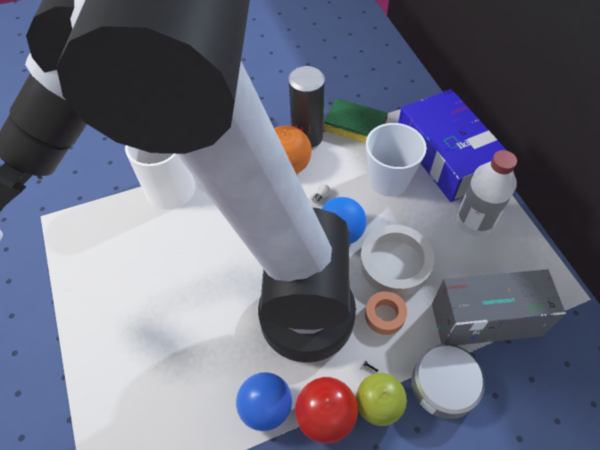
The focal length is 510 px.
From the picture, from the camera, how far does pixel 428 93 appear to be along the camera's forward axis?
926 mm

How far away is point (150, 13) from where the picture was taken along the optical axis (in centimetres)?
26.4

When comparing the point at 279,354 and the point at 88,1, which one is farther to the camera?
the point at 279,354

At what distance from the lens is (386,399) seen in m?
0.58

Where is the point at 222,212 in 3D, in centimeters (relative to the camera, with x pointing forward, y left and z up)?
(44.4, 6.6, 1.0)

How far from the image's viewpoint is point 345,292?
540 mm

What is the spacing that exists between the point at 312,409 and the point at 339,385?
0.139ft

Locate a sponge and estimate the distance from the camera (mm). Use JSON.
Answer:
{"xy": [353, 120], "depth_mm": 858}

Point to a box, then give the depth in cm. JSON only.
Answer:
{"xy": [496, 307], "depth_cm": 61.3}

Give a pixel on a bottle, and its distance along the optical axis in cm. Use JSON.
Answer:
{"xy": [487, 195], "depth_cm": 67.7}

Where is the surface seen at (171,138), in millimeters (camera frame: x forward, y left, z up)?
(326, 80, 54)

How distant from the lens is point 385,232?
0.74 m

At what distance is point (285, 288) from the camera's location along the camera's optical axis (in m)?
0.52

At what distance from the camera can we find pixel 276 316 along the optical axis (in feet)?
1.84

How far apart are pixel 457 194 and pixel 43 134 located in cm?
56.4

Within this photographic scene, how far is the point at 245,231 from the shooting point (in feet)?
1.48

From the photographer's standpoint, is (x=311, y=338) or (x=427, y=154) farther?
(x=427, y=154)

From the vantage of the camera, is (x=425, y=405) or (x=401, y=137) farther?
(x=401, y=137)

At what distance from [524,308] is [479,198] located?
0.16 m

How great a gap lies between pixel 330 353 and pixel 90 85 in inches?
18.01

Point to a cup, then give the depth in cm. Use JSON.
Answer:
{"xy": [393, 153], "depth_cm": 80.8}
